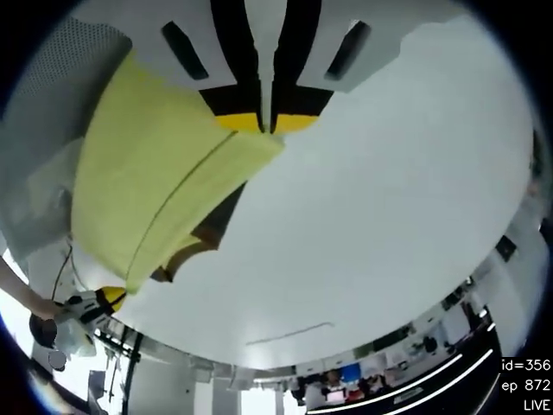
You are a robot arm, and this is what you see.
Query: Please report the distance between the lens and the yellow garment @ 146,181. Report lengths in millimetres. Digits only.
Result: 155
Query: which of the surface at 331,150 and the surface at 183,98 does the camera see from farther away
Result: surface at 331,150
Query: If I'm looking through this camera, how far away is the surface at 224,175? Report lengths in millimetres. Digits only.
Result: 158
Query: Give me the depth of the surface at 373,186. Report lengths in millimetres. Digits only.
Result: 173
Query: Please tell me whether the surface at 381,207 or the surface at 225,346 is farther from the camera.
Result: surface at 225,346
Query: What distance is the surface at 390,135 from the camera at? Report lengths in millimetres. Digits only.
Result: 141
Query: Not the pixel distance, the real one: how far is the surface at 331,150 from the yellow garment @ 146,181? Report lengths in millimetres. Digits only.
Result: 183
